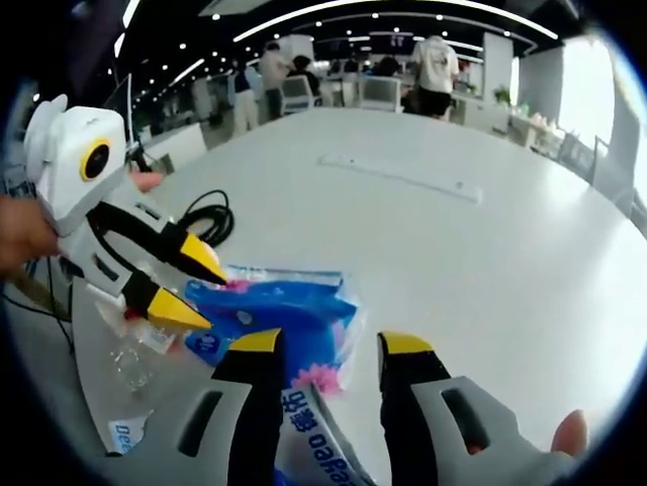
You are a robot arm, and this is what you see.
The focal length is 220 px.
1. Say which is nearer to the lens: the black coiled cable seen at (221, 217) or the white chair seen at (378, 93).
the black coiled cable
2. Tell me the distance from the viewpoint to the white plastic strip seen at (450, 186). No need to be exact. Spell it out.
two hundred ninety-eight millimetres
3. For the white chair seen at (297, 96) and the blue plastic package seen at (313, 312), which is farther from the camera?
the white chair
